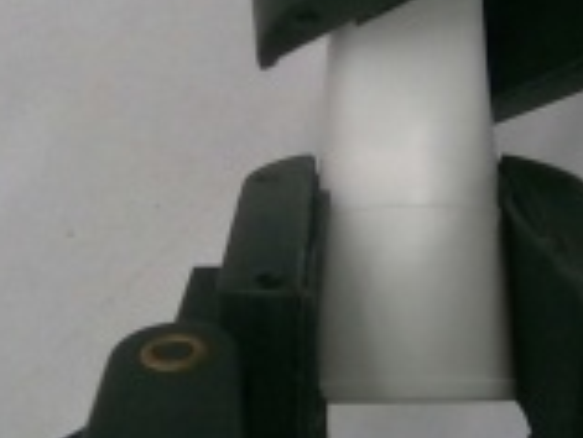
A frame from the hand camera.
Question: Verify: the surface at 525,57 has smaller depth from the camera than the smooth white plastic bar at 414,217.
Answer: No.

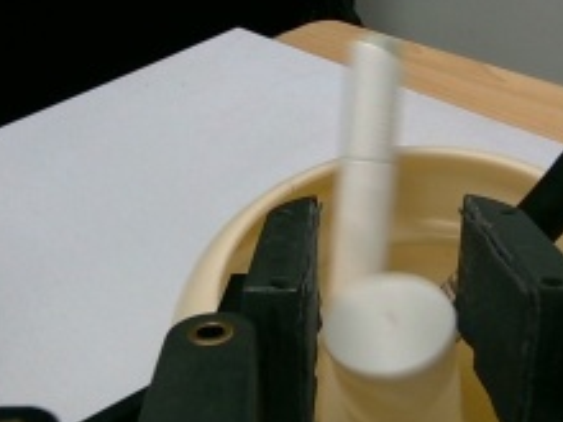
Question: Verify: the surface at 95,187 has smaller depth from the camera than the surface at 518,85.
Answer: Yes.

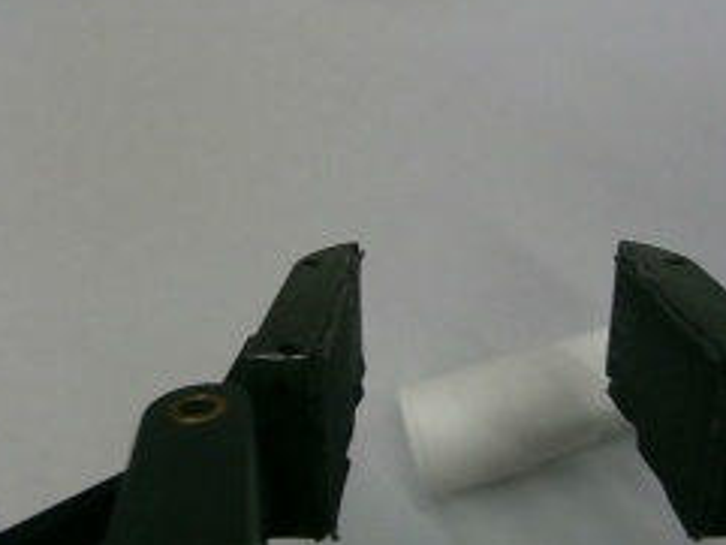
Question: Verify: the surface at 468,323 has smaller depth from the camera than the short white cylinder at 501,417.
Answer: No.

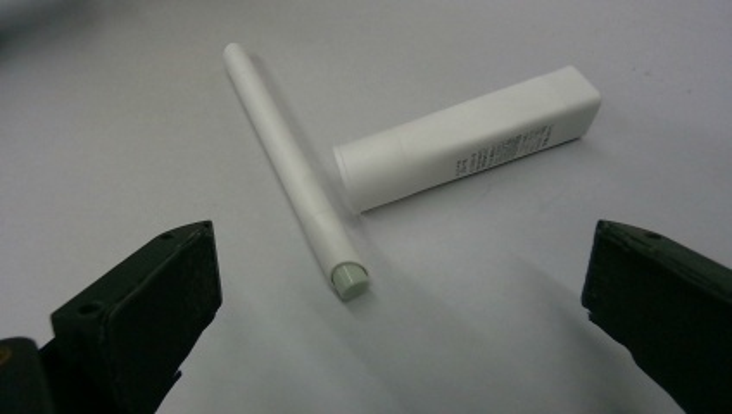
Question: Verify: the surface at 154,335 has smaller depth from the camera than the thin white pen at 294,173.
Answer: Yes.

